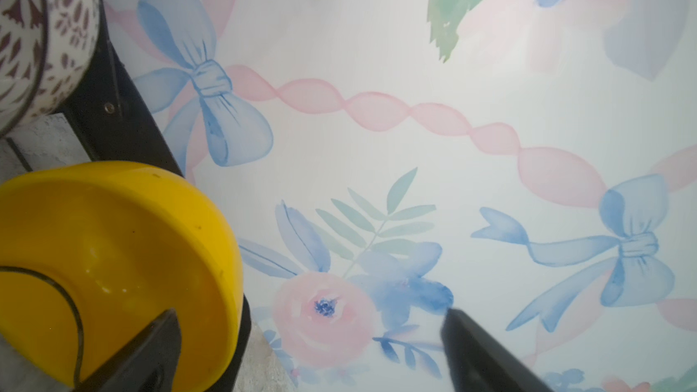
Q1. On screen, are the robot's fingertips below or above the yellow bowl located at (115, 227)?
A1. In the image, the robot's fingertips are below the yellow bowl located at (115, 227).

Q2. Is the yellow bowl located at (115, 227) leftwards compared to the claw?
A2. yes

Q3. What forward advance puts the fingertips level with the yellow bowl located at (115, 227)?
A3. About 4.8 centimeters along the axis.

